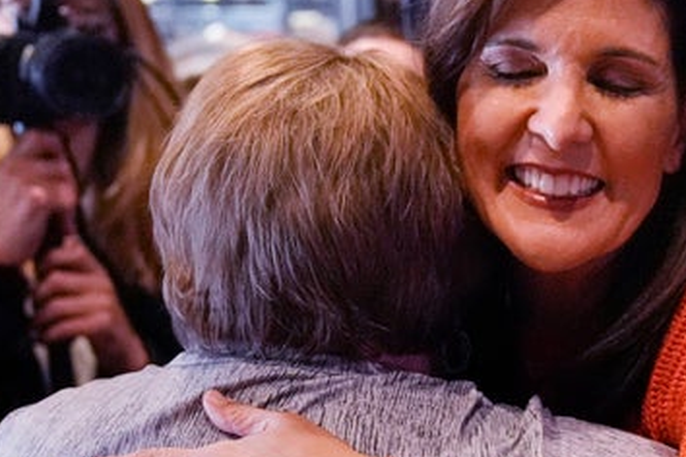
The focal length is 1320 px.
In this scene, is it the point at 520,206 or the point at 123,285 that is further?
the point at 123,285

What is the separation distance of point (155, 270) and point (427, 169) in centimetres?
113

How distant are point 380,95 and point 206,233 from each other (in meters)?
0.18

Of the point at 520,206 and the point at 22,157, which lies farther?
the point at 22,157

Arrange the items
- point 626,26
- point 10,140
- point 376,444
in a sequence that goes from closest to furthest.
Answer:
point 376,444
point 626,26
point 10,140

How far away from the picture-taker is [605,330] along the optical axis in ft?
4.01

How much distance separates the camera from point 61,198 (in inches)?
73.3

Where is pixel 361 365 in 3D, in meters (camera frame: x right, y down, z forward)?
(0.01, 0.11, 1.03)

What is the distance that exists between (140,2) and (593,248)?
1183 mm

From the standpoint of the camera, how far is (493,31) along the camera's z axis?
3.87 feet

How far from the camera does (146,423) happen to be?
1.01 meters

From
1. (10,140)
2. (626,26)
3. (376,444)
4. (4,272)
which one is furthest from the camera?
(10,140)

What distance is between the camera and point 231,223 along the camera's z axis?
102 cm

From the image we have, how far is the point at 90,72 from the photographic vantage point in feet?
5.80

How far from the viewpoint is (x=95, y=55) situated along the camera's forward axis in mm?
1770

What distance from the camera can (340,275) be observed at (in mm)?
1009

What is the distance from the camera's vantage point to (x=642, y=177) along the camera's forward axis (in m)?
1.17

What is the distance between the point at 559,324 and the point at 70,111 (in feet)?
2.51

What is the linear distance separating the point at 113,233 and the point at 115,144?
139 mm

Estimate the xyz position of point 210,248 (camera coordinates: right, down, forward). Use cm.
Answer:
(-10, 2, 103)

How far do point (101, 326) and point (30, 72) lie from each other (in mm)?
369

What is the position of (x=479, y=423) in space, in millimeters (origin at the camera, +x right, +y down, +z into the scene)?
(104, 148, 994)

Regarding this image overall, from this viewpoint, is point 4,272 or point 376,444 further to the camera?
point 4,272
